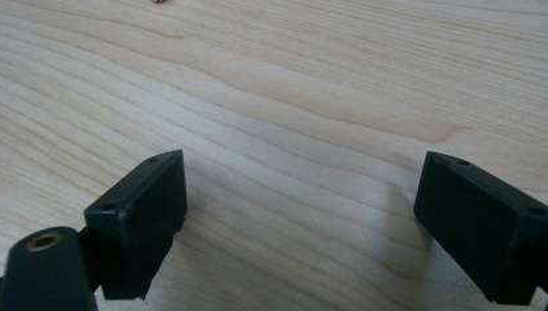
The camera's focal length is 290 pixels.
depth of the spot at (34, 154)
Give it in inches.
Approximately 4.4 inches.
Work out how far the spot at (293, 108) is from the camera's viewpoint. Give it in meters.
Looks like 0.122 meters.
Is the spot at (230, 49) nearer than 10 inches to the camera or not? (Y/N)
Y
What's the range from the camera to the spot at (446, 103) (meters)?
It's 0.124 meters away.
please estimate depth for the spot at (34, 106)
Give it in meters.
The spot at (34, 106) sits about 0.122 meters away.
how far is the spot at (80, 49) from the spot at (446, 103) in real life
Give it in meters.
That's roughly 0.173 meters.
